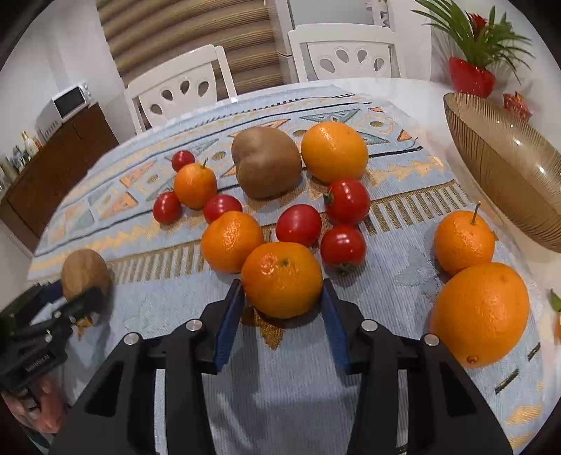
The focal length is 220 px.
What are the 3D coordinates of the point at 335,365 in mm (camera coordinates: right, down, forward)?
(29, 73, 96)

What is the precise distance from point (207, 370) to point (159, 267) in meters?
0.123

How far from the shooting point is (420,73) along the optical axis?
1.535 feet

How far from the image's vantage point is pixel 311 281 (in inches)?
4.11

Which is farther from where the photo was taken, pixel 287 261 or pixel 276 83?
pixel 276 83

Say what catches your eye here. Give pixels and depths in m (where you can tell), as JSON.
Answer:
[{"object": "large orange", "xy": [480, 312]}, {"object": "tangerine", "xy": [282, 273], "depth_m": 0.103}, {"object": "green plant", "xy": [472, 81]}, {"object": "amber ribbed glass bowl", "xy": [508, 168]}]

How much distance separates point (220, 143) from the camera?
26.2 centimetres

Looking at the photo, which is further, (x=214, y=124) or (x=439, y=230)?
(x=214, y=124)

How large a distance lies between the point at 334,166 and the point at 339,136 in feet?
0.082

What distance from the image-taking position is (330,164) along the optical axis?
157mm

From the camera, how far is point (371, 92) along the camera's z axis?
0.357m

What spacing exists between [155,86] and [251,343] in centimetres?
76.5

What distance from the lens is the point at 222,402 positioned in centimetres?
9.0

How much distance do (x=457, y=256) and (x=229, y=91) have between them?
27.15 inches

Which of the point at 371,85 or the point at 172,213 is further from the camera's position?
the point at 371,85

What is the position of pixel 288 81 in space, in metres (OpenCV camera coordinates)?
(0.047, -0.854, 1.056)

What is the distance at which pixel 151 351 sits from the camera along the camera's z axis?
0.061 metres

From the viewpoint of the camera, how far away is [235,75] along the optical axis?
1366 millimetres
